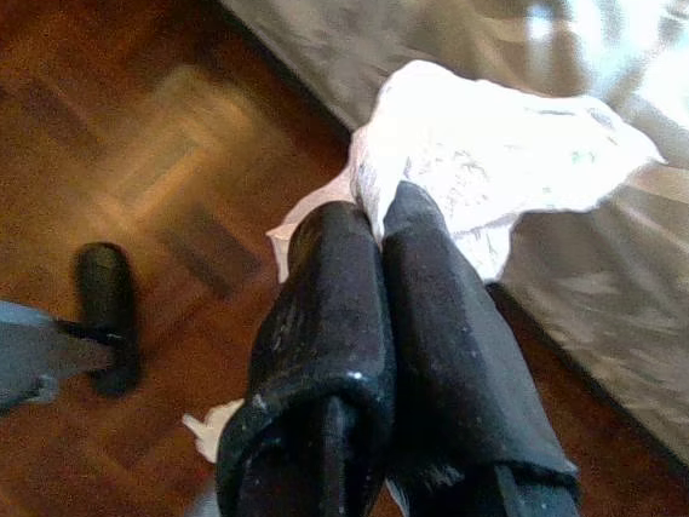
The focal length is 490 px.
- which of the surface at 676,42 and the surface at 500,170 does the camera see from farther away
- the surface at 676,42
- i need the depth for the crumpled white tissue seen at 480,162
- 0.109 meters
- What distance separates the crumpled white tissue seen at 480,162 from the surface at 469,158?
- 0.003 meters
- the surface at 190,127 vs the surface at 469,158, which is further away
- the surface at 190,127
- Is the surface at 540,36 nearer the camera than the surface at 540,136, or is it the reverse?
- the surface at 540,136
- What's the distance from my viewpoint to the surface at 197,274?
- 0.657 meters
